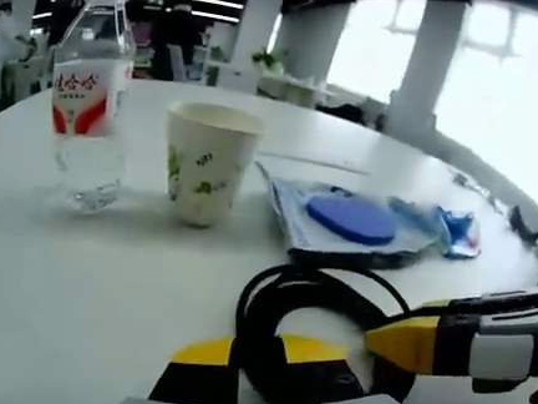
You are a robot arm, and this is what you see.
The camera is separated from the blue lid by 250 mm.
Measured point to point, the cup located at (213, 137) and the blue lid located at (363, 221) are 174 mm apart.
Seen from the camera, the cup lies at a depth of 152 mm.
